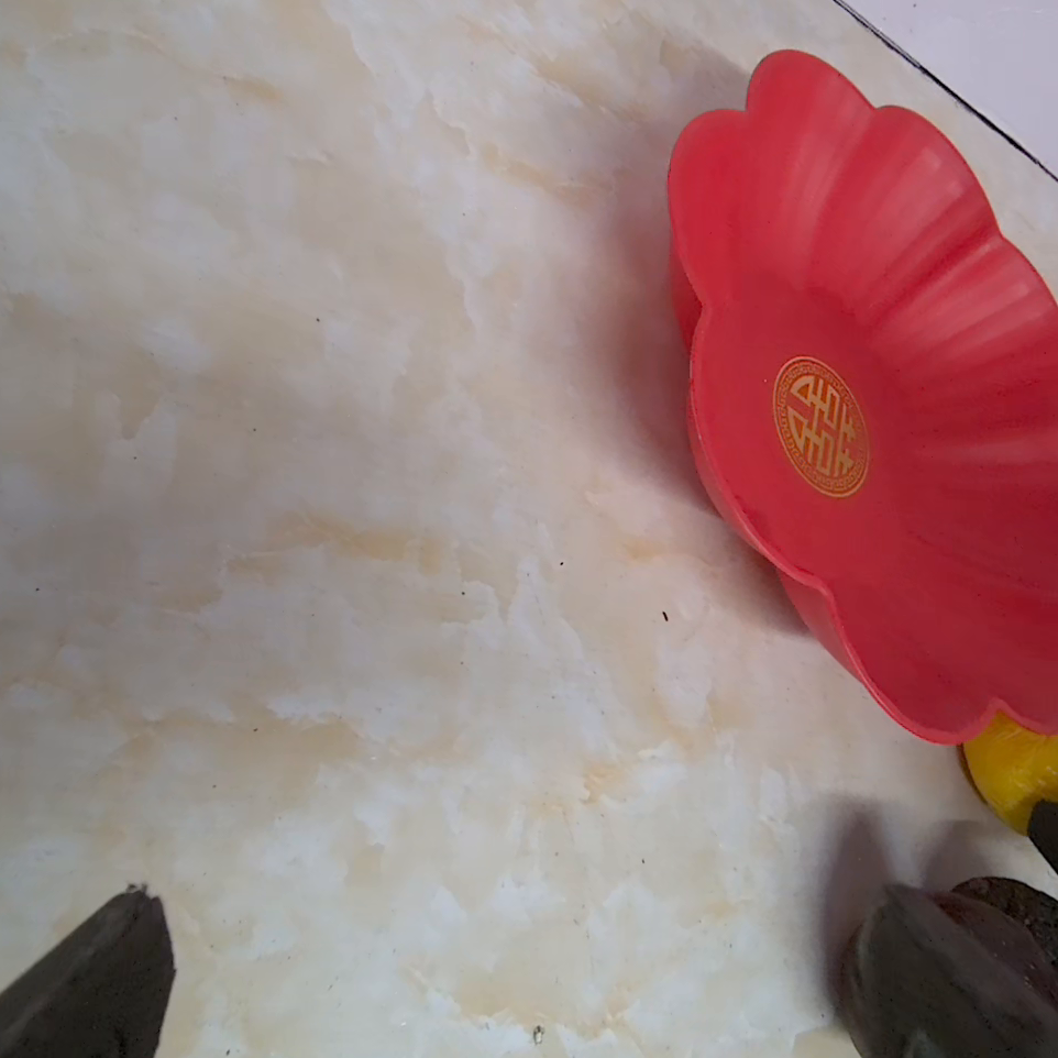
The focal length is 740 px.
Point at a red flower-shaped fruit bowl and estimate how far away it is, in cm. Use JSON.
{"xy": [894, 451], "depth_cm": 33.6}
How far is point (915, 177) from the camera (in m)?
0.331
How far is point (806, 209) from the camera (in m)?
0.322
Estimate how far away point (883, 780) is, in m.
0.286
